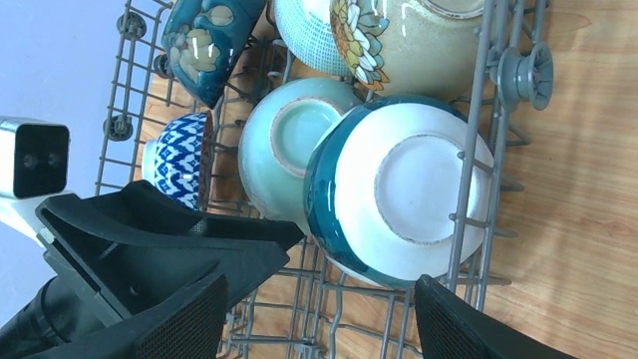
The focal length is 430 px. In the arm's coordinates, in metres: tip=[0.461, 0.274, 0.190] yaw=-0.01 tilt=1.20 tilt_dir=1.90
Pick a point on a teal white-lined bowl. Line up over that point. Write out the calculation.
Teal white-lined bowl: at (380, 194)
Spot straight below the gripper: (497, 298)
Offset right in the image ≈ -0.013 m
Offset up in the image ≈ 0.047 m
Image right, in the arm's axes = (cos(yaw), sin(yaw)) = (cos(-0.01), sin(-0.01)) = (1.000, -0.010)
Image up, in the arm's axes = (-sin(yaw), cos(yaw)) = (0.010, 1.000)
Move = offset right × image right + offset up × image up = -0.013 × (1.000, -0.010) + 0.047 × (0.010, 1.000) = (-0.013, 0.047) m
Goal = tip + move = (0.461, 0.274) + (-0.013, 0.047) = (0.448, 0.321) m
Length of the move = √((-0.013)² + 0.047²) = 0.049 m
Lined up already (within 0.02 m)? 0.049 ≥ 0.02, so no
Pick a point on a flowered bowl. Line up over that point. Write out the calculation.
Flowered bowl: at (212, 19)
Spot straight below the gripper: (497, 298)
Offset right in the image ≈ -0.185 m
Offset up in the image ≈ 0.235 m
Image right, in the arm's axes = (cos(yaw), sin(yaw)) = (cos(-0.01), sin(-0.01)) = (1.000, -0.010)
Image up, in the arm's axes = (-sin(yaw), cos(yaw)) = (0.010, 1.000)
Move = offset right × image right + offset up × image up = -0.185 × (1.000, -0.010) + 0.235 × (0.010, 1.000) = (-0.183, 0.237) m
Goal = tip + move = (0.461, 0.274) + (-0.183, 0.237) = (0.278, 0.511) m
Length of the move = √((-0.183)² + 0.237²) = 0.299 m
Lined up already (within 0.02 m)? 0.299 ≥ 0.02, so no
